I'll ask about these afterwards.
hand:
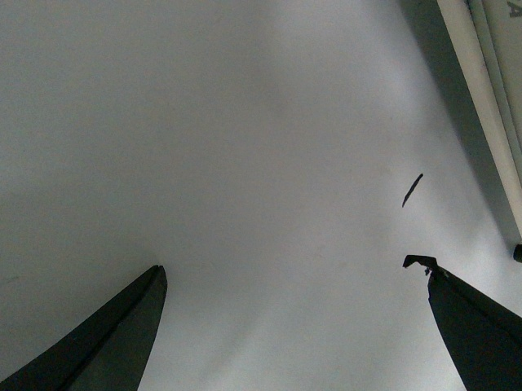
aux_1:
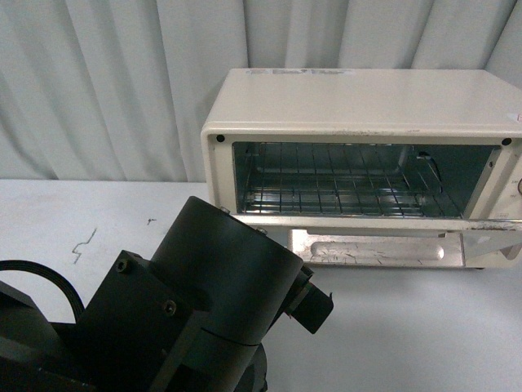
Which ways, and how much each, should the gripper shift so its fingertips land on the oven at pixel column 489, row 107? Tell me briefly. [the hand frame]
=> I'd say 8.9 centimetres right, 3.5 centimetres up and 6.1 centimetres forward.
